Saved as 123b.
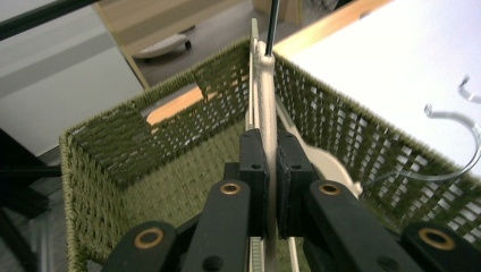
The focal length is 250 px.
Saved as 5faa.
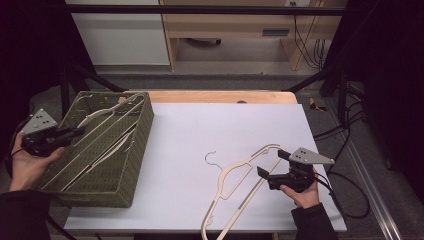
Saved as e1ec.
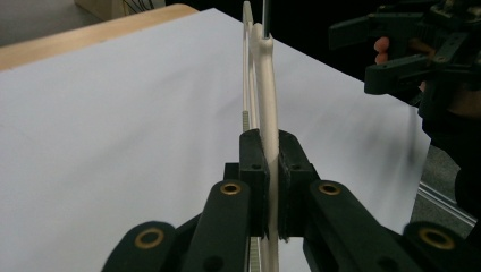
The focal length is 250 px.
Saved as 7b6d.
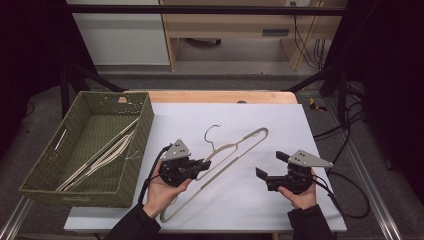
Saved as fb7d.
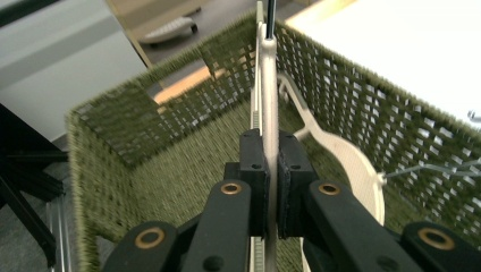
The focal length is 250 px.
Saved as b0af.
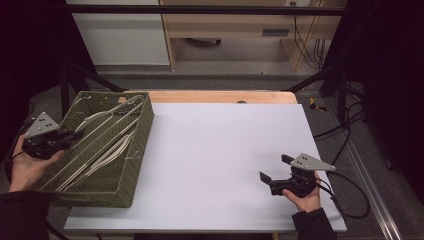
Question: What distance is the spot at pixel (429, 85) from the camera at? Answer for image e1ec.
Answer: about 23.3 centimetres

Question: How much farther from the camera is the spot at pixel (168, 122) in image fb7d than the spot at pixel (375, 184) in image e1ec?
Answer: 4.8 centimetres

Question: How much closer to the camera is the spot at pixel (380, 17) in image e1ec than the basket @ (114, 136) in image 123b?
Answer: 5.7 centimetres

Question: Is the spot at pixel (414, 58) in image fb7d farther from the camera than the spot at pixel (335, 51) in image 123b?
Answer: nope

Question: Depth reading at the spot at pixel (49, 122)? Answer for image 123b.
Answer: about 121.0 centimetres

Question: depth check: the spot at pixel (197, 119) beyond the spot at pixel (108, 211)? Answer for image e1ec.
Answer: yep

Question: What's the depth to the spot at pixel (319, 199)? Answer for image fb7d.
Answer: about 6.6 centimetres

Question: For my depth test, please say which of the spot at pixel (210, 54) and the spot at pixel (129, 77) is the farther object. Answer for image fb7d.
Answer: the spot at pixel (129, 77)

